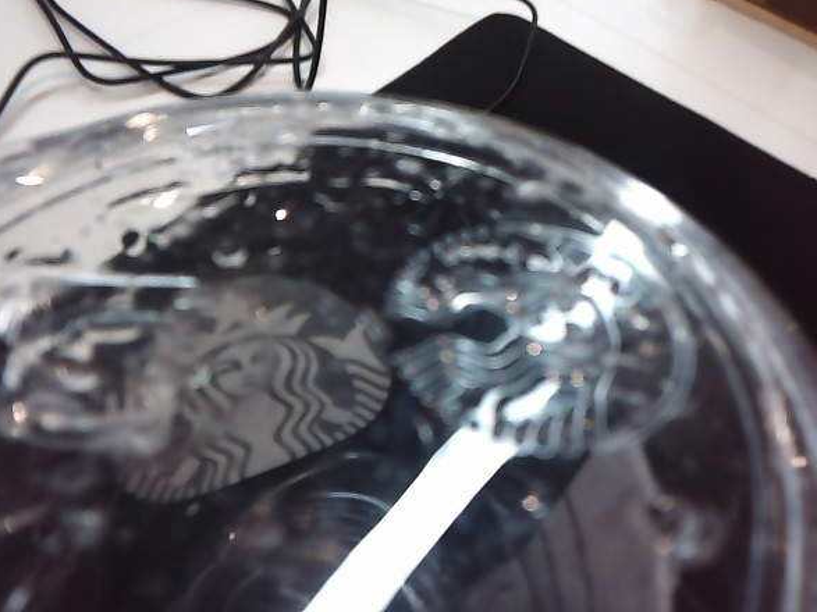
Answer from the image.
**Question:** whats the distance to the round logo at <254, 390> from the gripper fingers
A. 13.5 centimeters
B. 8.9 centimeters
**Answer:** B

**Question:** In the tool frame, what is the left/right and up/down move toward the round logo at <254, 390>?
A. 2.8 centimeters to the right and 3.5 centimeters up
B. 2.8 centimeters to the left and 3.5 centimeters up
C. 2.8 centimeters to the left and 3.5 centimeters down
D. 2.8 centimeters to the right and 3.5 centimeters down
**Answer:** C

